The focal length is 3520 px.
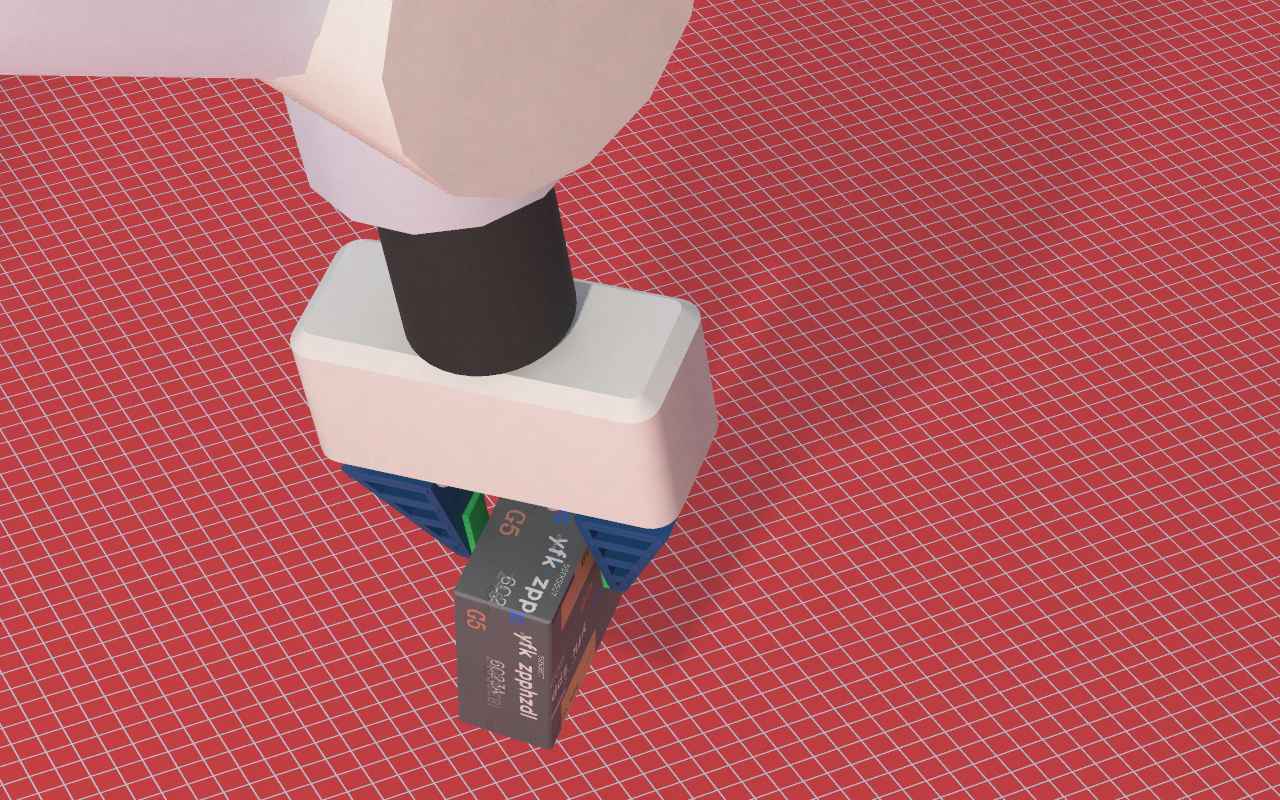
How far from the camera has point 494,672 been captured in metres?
1.03

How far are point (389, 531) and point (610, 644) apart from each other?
10.0cm

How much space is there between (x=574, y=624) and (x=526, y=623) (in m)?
0.03

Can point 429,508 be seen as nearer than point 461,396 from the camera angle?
No

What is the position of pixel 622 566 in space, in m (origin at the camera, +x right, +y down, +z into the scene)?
(-0.005, 0.048, 1.016)

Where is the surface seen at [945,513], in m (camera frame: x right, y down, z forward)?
(0.109, 0.040, 1.256)

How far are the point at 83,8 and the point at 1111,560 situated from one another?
22.45 inches

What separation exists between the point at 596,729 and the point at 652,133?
14.82 inches

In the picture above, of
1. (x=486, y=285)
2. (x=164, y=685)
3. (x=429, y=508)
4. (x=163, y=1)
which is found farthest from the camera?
(x=164, y=685)

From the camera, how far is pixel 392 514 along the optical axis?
49.40 inches

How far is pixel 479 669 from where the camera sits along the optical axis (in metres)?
1.03

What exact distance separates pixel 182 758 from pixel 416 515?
0.538 feet

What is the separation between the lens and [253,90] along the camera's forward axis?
4.900 ft

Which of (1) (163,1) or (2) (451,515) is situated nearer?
(1) (163,1)

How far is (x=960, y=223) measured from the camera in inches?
55.53

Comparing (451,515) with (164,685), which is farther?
(164,685)

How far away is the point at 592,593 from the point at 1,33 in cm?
34.4

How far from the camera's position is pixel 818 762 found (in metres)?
1.15

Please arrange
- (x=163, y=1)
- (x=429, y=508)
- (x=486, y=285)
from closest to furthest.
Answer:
(x=163, y=1) → (x=486, y=285) → (x=429, y=508)

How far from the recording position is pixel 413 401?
970mm

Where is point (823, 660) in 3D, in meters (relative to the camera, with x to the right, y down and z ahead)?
(0.062, 0.088, 1.190)

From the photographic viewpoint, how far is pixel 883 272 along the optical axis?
54.40 inches

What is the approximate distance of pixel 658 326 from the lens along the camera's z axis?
0.96 m
